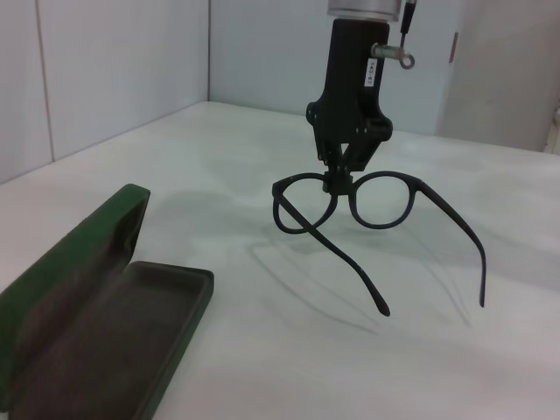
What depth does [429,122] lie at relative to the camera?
2.708 ft

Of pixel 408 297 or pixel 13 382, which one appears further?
pixel 408 297

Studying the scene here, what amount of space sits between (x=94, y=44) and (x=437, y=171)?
44.2cm

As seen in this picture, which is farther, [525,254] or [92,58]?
[92,58]

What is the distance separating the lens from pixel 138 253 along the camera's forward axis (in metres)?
0.440

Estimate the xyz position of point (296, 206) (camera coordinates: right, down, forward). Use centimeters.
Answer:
(2.2, -0.6, 54.7)

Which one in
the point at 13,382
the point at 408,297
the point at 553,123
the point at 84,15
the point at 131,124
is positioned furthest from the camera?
the point at 553,123

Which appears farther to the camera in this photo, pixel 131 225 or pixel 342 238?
pixel 342 238

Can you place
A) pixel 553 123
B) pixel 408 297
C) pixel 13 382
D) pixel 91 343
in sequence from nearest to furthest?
pixel 13 382 → pixel 91 343 → pixel 408 297 → pixel 553 123

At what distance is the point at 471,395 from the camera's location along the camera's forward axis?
0.318 meters

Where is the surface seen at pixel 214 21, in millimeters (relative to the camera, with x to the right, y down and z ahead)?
(-99, -317, 890)

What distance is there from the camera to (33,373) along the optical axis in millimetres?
283

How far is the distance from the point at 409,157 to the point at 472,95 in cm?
93.3

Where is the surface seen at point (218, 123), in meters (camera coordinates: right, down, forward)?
(-0.085, -0.135, 0.809)

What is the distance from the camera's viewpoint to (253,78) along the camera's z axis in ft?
2.961

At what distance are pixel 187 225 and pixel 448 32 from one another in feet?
1.666

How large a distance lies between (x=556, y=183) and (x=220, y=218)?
0.430 m

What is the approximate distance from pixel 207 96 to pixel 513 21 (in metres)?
0.975

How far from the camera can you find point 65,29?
0.576 m

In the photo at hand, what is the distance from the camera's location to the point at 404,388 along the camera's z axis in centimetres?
31.8

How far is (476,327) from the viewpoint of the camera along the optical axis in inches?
14.92

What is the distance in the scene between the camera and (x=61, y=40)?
1.887 ft

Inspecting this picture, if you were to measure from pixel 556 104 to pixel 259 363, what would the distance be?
1.669m
